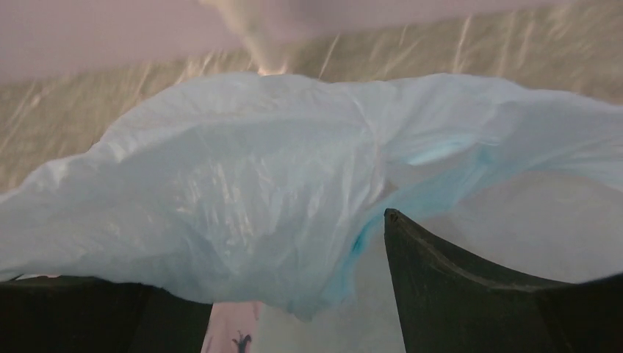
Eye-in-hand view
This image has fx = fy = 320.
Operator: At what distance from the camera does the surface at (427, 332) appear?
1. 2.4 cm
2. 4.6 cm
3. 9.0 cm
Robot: 3
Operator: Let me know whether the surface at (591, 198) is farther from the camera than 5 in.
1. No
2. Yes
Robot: 2
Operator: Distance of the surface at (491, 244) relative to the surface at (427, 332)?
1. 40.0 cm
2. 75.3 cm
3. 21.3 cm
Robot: 3
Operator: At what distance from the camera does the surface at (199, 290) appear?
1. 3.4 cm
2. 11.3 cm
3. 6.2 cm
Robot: 2
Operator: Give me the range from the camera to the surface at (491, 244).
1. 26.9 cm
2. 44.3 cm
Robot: 1
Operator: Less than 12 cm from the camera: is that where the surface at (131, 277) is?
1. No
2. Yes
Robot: 2
